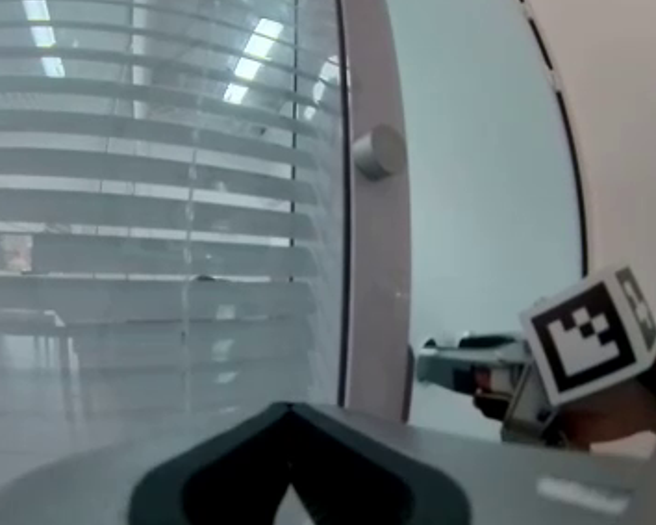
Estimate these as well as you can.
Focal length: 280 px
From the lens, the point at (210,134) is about 11.8 centimeters away.
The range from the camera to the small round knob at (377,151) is 16.0 centimeters.
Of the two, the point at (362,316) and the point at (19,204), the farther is the point at (362,316).
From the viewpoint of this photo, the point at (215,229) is 12.1 centimeters away.
